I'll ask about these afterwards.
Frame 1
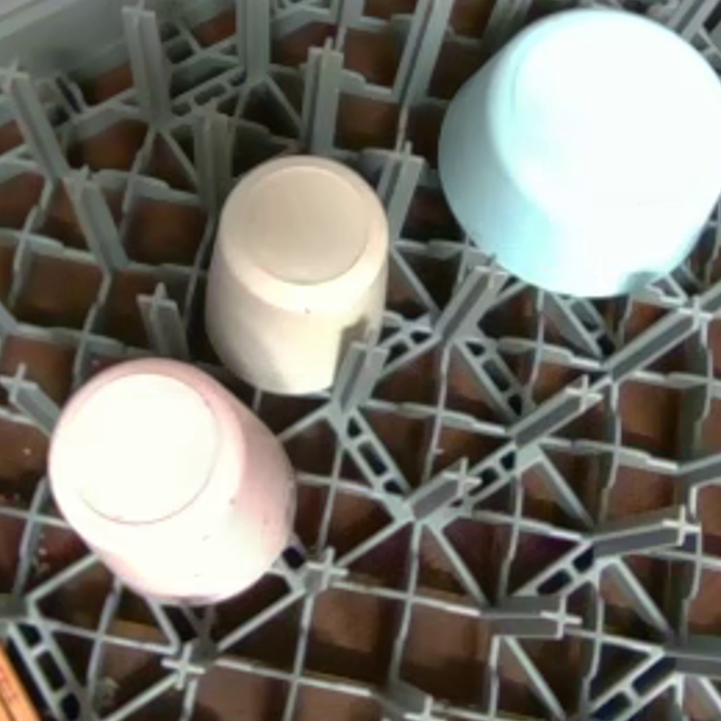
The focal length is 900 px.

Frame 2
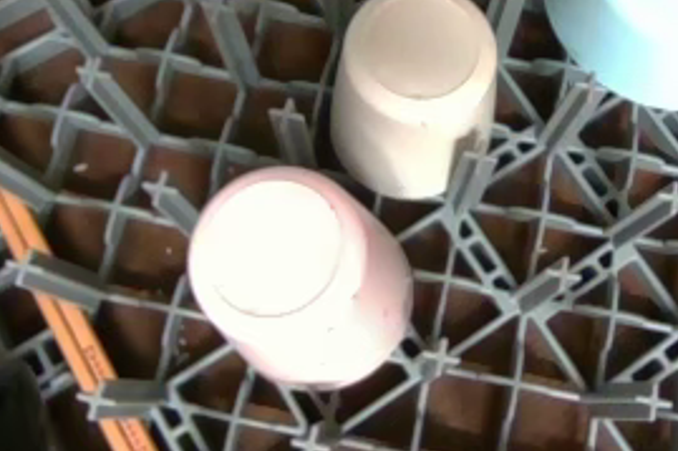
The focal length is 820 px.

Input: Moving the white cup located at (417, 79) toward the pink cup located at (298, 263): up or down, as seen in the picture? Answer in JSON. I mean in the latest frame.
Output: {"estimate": "down"}
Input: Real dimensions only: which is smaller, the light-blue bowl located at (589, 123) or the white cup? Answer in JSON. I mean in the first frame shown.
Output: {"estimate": "white cup"}
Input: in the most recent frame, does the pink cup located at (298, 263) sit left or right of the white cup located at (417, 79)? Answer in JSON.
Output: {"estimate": "left"}
